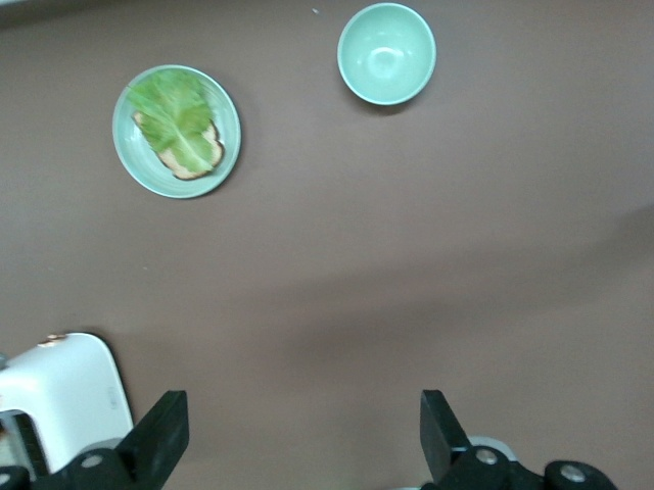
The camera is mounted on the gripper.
Give the pixel coordinates of a green bowl. Not visible? Then just say "unknown".
=> 385,52
